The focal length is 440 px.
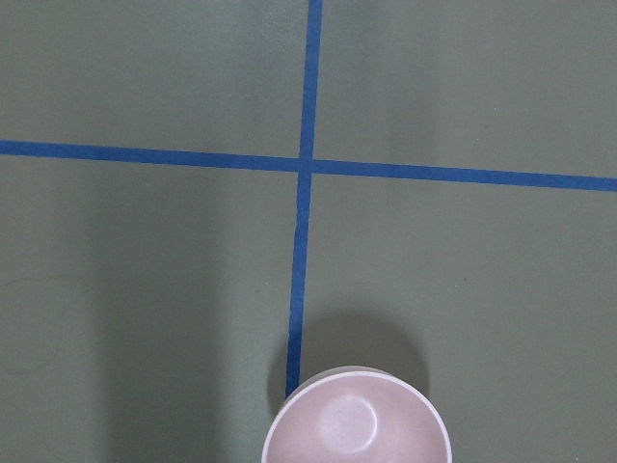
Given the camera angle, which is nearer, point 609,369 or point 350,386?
point 350,386

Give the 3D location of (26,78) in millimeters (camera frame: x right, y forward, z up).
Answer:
(-199, 313, 107)

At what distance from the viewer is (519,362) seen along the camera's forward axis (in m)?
0.34

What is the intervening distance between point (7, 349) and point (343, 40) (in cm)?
33.1

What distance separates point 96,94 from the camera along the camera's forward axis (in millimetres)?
316

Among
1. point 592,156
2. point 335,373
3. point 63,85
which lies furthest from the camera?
point 592,156

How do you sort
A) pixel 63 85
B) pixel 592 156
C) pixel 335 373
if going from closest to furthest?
pixel 335 373, pixel 63 85, pixel 592 156

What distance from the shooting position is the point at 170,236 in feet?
1.06

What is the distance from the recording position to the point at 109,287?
322 millimetres

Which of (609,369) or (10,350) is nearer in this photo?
(10,350)

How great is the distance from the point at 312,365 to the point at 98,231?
0.604ft

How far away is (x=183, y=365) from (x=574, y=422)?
0.998 ft

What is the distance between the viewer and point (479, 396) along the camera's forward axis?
34.1 centimetres

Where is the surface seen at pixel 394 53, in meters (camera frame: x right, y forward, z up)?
(0.063, 0.325, 0.129)

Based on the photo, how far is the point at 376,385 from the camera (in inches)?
12.16

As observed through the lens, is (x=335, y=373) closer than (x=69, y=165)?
Yes

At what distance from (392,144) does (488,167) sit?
0.07 m

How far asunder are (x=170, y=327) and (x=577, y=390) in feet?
1.04

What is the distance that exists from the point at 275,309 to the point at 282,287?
0.055 feet

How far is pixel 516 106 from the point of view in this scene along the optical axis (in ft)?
1.09

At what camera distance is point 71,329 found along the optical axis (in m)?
0.32

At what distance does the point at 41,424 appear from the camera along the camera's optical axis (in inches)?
12.77

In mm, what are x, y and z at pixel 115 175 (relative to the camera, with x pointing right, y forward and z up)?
(-139, 319, 39)
